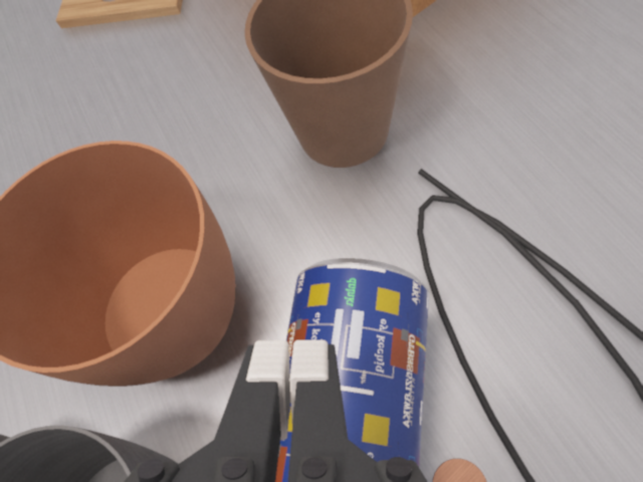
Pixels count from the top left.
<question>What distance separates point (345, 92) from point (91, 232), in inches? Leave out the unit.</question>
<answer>6.3</answer>
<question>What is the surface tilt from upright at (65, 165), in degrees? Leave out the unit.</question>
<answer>0</answer>
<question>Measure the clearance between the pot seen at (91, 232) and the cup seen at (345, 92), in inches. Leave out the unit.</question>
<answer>2.5</answer>
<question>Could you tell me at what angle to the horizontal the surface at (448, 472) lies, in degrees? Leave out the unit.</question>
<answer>0</answer>
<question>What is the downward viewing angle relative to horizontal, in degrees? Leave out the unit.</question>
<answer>63</answer>
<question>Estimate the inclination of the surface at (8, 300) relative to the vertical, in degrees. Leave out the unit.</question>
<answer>3</answer>
